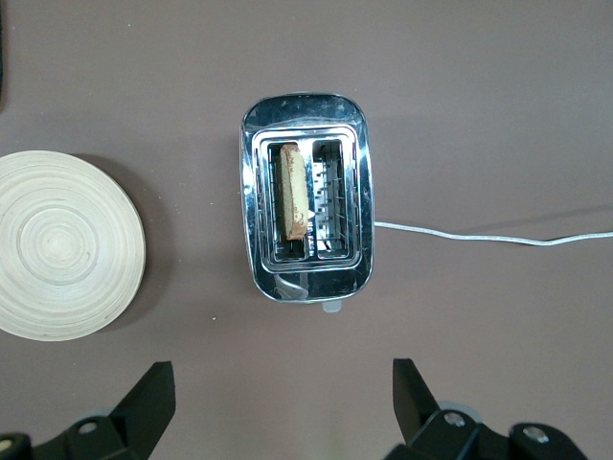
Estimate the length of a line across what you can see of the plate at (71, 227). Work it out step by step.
True size ≈ 29.1 cm
Opposite edges: (72, 156), (72, 338)
Size in the image = 338 - 156 = 182 px
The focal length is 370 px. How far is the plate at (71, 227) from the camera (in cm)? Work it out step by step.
Distance from the camera = focal length · true size / size in the image = 370 · 29.1 / 182 = 59.2 cm
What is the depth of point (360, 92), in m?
0.60
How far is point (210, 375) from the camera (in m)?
0.64
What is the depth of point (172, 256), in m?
0.62
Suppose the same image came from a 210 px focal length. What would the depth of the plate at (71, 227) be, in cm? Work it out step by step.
Distance from the camera = focal length · true size / size in the image = 210 · 29.1 / 182 = 33.6 cm
